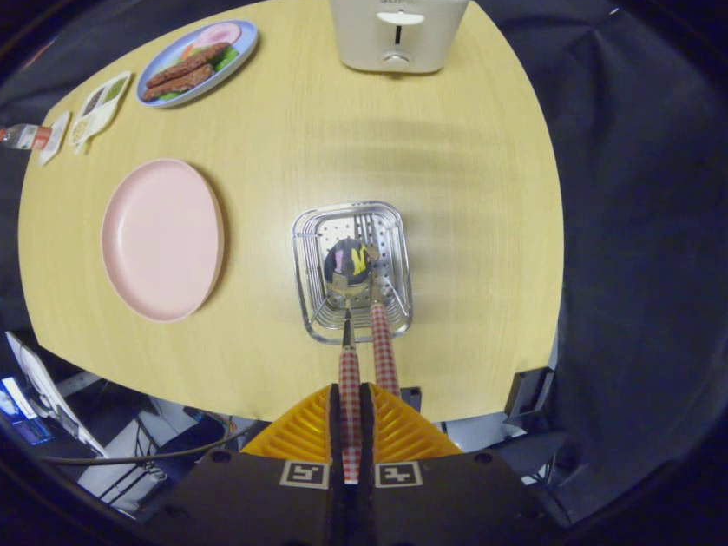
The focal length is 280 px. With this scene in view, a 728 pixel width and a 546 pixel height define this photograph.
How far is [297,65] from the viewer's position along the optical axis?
247 mm

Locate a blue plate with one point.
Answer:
[199, 62]

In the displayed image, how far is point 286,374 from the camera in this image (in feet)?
0.982

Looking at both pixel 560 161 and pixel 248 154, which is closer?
pixel 248 154

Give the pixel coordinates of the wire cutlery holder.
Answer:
(311, 248)

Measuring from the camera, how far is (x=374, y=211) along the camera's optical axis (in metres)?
0.236

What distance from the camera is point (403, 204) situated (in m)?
0.273

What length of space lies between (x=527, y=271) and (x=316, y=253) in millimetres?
232

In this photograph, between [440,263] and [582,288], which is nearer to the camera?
[440,263]

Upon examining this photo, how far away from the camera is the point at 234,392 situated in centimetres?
30.6

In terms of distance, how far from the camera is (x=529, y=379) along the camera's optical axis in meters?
0.279

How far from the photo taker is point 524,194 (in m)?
0.270

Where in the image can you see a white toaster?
[396, 23]

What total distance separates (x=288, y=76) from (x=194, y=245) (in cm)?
26.2

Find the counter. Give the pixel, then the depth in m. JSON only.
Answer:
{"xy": [457, 208], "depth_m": 0.273}

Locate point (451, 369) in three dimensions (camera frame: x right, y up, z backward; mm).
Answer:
(100, -126, -290)

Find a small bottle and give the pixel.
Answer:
(21, 135)

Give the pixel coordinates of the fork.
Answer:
(349,365)

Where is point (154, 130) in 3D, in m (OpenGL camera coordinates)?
(-0.296, 0.229, -0.256)

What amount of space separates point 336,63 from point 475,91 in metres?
0.176

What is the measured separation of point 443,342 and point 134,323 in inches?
16.45

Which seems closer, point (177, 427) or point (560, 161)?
point (560, 161)

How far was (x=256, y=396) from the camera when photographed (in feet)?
1.003
